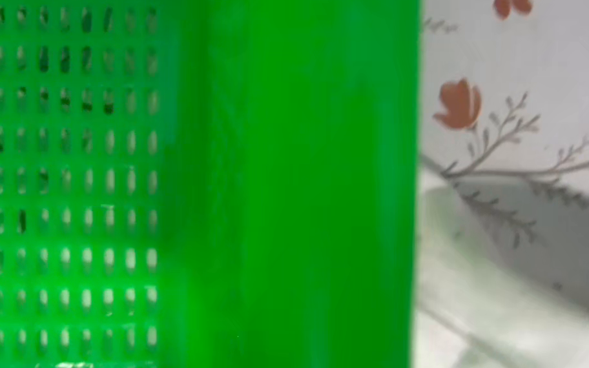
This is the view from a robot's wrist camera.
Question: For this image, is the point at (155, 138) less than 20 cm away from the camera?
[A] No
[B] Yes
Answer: [B]

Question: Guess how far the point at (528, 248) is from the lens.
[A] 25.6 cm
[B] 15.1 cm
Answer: [B]

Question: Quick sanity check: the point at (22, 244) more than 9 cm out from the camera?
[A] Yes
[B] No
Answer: [A]

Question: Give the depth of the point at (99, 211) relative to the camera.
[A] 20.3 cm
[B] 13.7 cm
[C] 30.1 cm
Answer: [B]

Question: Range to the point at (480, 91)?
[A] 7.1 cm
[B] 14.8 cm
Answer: [B]

